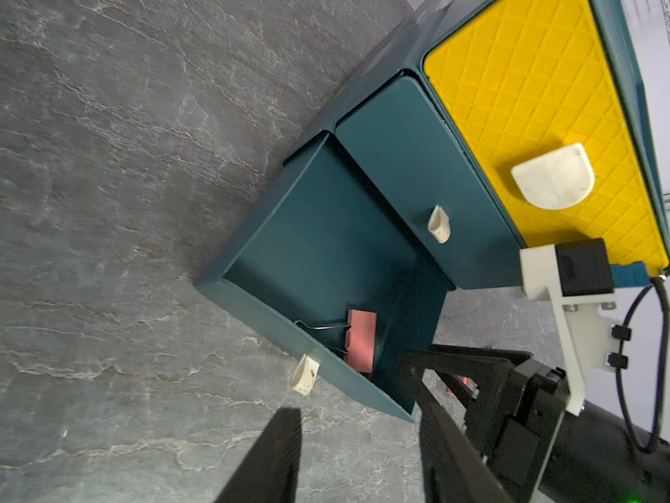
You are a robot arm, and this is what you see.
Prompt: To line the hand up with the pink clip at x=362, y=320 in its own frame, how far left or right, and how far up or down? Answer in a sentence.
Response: The alignment correction needed for the pink clip at x=362, y=320 in gripper coordinates is 0.7 centimetres right and 10.4 centimetres down.

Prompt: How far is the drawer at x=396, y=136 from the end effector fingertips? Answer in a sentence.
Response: The drawer at x=396, y=136 lies roughly 15.7 centimetres from the fingertips.

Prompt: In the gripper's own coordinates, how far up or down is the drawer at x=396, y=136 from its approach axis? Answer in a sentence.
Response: In the tool frame, the vertical correction needed to align with the drawer at x=396, y=136 is 5.6 centimetres up.

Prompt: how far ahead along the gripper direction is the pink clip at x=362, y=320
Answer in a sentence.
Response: Along the tool axis, the pink clip at x=362, y=320 sits beyond the tool tip by 17.1 centimetres.

